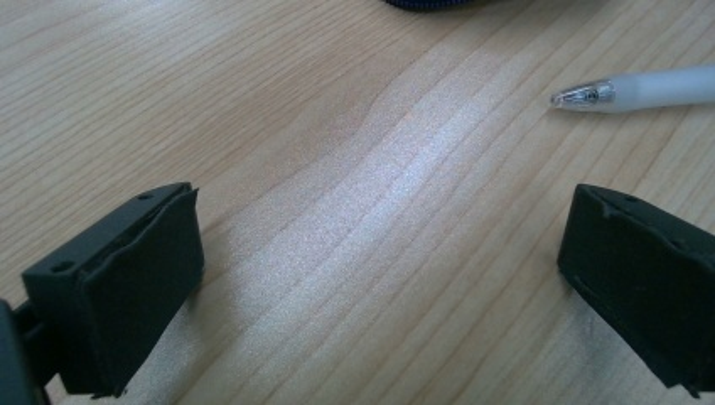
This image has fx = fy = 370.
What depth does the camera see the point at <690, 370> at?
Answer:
Approximately 59 mm.
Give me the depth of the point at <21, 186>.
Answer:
Approximately 103 mm.
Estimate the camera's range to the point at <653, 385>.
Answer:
Approximately 86 mm.
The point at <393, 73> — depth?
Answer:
Approximately 121 mm.
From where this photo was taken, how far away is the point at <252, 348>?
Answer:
Approximately 88 mm.
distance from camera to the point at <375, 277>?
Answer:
Approximately 95 mm.
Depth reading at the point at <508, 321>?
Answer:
Approximately 91 mm.
